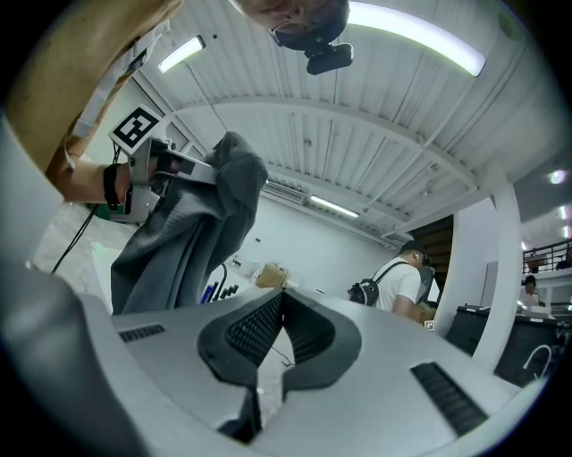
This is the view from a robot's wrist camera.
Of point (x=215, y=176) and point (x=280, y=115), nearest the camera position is point (x=215, y=176).
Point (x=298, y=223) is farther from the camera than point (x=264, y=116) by 8.0 ft.
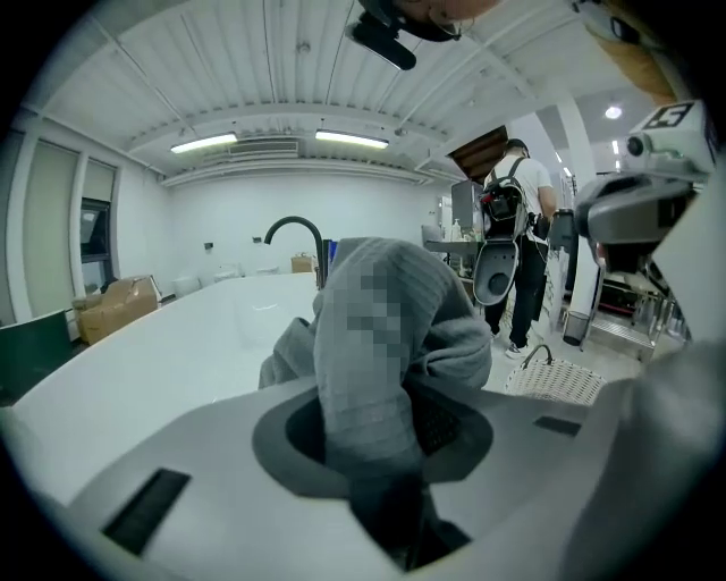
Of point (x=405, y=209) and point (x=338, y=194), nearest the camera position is point (x=338, y=194).
